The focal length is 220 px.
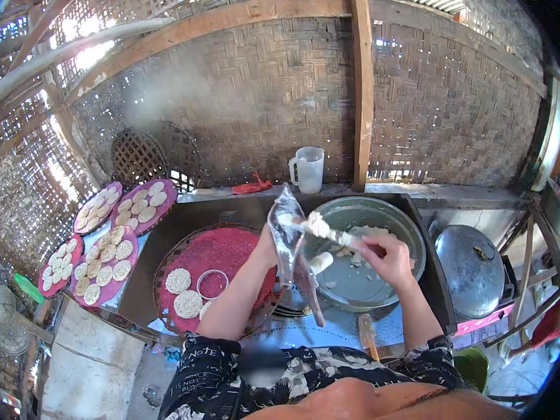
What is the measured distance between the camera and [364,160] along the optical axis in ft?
2.461

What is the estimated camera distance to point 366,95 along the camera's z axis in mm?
577

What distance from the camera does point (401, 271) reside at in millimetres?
322

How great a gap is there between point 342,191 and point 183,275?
0.706 meters

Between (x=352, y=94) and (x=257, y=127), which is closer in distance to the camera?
(x=352, y=94)

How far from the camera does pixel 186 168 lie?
935 mm

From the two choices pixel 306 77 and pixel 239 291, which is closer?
pixel 239 291

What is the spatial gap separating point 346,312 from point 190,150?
885mm

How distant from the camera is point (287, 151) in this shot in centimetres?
86.0

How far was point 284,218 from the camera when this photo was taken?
15.14 inches

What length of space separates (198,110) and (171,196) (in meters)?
0.354

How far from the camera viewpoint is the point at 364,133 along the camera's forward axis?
67.0 centimetres

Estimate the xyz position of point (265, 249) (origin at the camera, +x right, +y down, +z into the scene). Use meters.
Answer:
(-0.026, 0.073, 0.391)

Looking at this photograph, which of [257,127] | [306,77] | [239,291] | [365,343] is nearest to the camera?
[239,291]

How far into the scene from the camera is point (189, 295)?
1.621 ft

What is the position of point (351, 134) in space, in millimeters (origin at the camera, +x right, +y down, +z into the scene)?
(282, -294, 774)

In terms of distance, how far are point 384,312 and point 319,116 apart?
0.722 meters

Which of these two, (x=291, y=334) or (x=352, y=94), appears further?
(x=352, y=94)

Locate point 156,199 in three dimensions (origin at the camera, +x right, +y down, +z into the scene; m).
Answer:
(-0.491, -0.043, 0.759)

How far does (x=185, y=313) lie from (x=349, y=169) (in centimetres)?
80.7

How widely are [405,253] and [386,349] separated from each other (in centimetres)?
41.1

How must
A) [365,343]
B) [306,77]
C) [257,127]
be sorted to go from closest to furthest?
[365,343], [306,77], [257,127]

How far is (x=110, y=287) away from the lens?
0.492m
